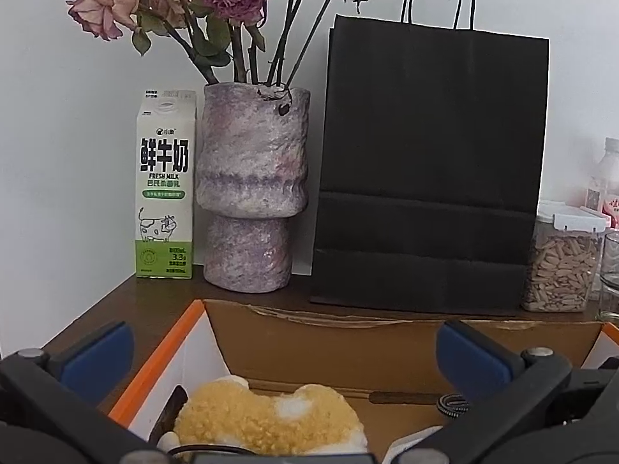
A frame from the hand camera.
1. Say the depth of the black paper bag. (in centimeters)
51.4
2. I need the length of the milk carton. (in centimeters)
23.5
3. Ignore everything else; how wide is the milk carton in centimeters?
7.2
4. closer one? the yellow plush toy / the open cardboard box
yellow plush toy
